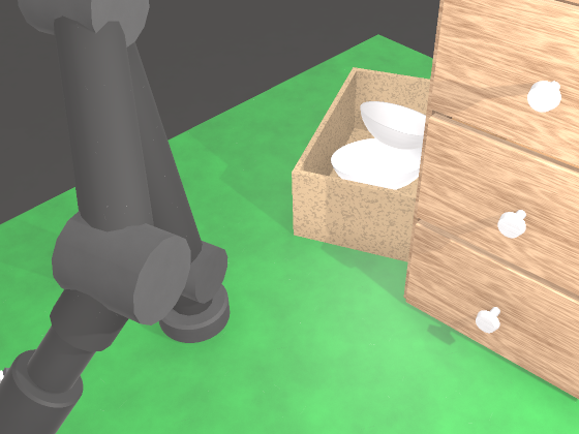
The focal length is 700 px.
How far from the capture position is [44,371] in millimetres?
561

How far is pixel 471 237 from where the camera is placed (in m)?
0.79

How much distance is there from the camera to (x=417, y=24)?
2822mm

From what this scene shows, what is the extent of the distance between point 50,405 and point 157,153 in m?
0.26

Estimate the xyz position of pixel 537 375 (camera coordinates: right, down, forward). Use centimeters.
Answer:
(29.5, 18.9, 84.6)

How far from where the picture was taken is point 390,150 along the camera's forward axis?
3.698ft

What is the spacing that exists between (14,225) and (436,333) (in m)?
0.66

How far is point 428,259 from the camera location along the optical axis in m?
0.86

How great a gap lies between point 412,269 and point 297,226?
0.21m

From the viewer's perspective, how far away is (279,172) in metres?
1.16

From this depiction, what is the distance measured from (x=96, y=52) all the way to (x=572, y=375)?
0.62 meters

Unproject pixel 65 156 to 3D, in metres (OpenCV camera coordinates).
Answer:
(-0.721, -0.195, 2.221)

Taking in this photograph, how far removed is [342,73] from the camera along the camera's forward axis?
1392mm

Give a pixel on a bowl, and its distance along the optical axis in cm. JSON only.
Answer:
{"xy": [376, 163], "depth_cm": 112.6}

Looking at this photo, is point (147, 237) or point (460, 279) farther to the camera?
point (460, 279)

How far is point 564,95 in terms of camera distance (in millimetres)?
625
